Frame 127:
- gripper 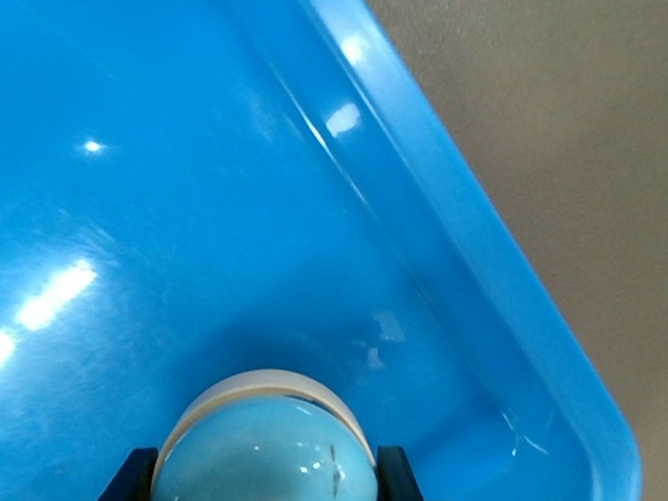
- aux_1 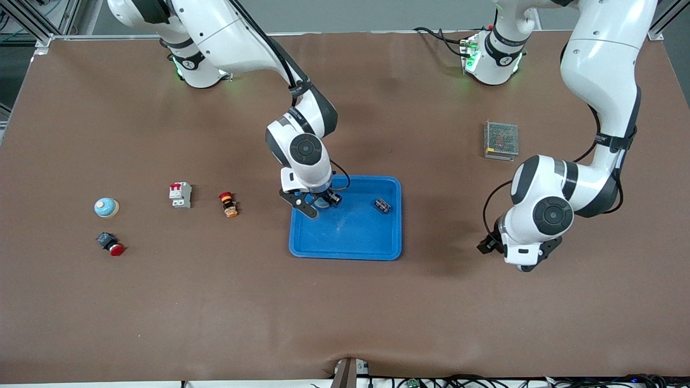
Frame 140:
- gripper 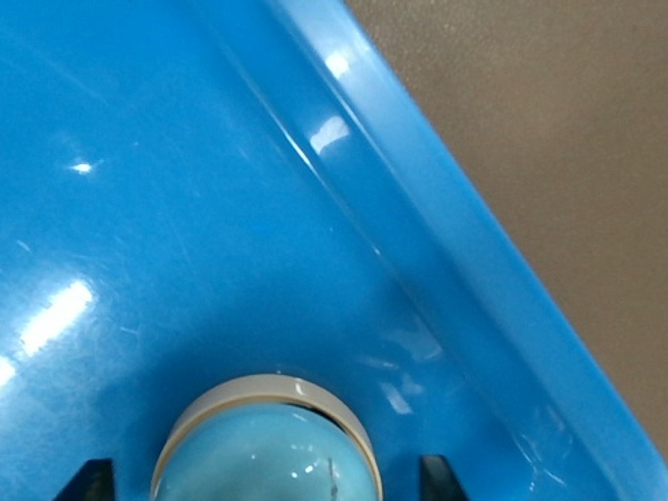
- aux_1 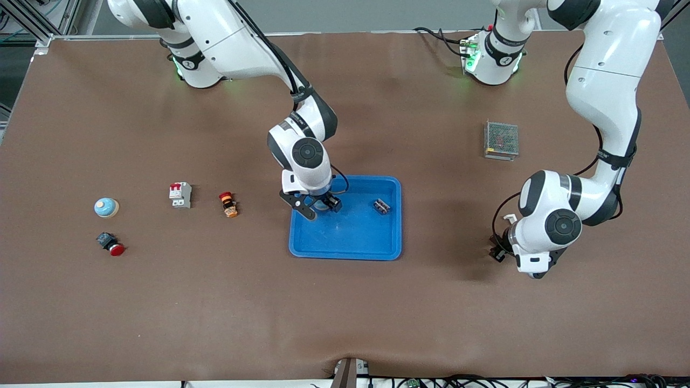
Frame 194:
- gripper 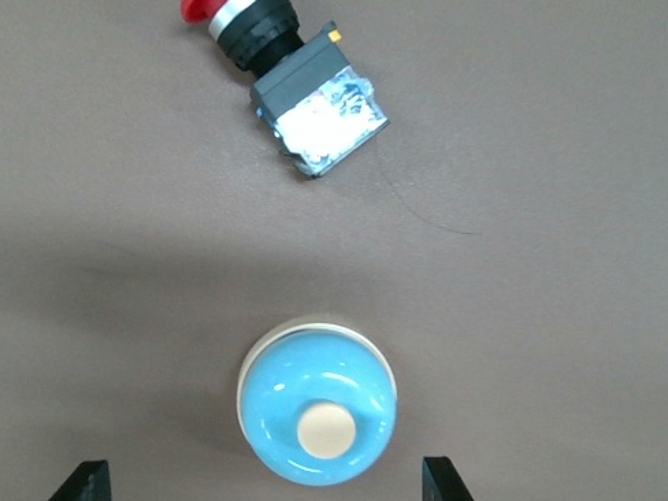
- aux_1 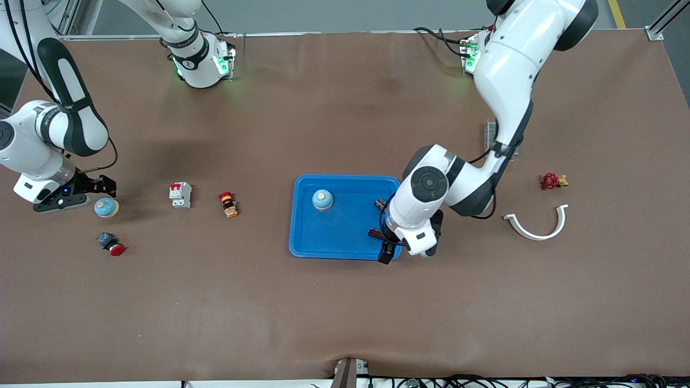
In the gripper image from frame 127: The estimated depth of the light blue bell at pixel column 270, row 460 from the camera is 12.1 cm.
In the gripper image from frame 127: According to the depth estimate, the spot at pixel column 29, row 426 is 16.5 cm from the camera.
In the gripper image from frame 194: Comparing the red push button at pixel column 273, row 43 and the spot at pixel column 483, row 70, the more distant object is the spot at pixel column 483, row 70.
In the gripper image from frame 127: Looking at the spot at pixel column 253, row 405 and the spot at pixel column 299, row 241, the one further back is the spot at pixel column 299, row 241.
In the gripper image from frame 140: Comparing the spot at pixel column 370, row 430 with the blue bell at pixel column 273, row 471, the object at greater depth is the spot at pixel column 370, row 430.
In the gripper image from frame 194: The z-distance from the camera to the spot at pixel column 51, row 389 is 20.2 cm.
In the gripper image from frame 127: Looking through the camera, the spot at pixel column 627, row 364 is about 18.1 cm away.
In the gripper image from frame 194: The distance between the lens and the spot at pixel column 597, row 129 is 22.7 cm.
